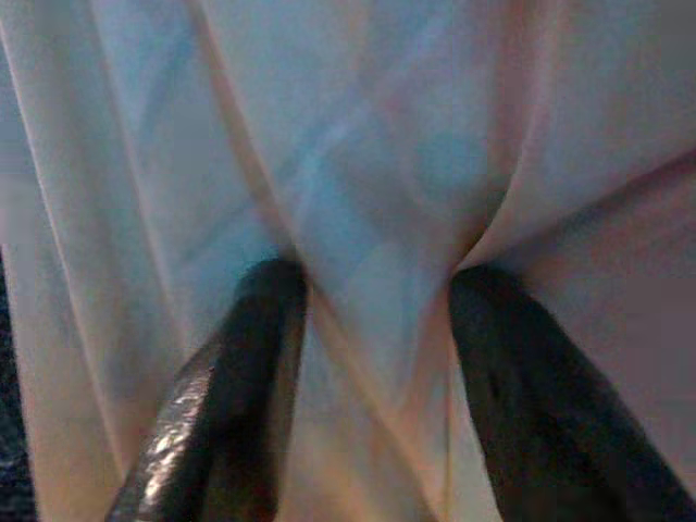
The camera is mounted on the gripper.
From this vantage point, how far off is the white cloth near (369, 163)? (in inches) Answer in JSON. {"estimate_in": 3.3}
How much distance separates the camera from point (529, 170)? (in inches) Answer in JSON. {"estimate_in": 3.0}
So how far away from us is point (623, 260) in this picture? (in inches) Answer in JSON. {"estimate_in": 3.2}
